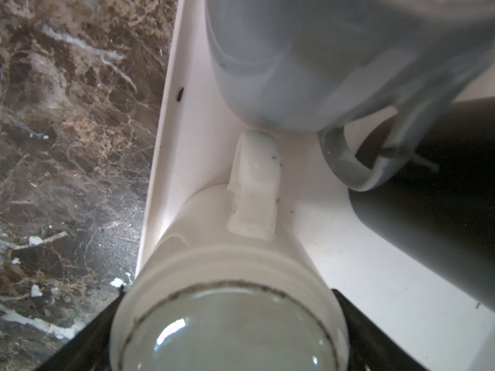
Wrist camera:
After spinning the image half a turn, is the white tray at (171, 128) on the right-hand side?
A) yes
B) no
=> A) yes
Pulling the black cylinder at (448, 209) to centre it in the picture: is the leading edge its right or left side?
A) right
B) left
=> B) left
